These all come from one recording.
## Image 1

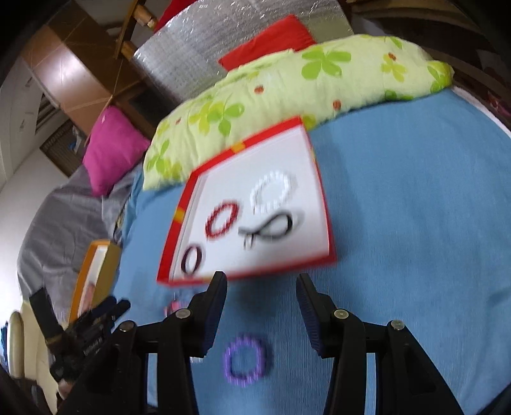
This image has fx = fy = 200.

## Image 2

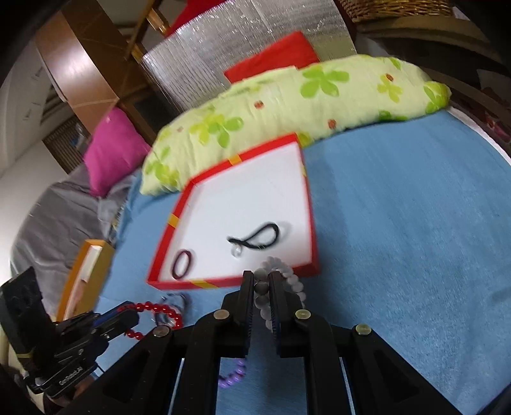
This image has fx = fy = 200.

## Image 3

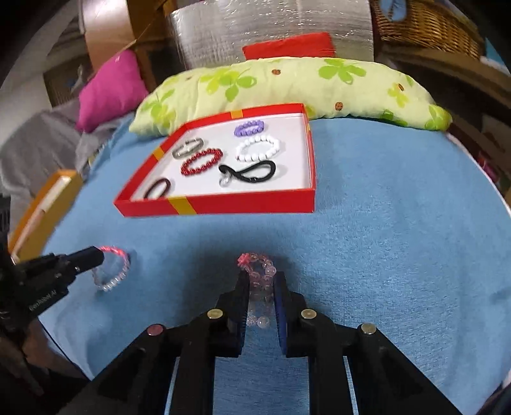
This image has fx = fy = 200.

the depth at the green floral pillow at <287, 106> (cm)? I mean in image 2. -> 31.3 cm
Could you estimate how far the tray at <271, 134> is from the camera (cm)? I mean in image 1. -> 34.0 cm
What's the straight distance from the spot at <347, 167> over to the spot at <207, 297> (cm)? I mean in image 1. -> 23.2 cm
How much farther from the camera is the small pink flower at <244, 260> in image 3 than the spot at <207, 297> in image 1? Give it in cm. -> 4.4 cm
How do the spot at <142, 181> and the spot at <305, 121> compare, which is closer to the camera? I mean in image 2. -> the spot at <305, 121>
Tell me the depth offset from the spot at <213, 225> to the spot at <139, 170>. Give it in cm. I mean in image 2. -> 39.9 cm
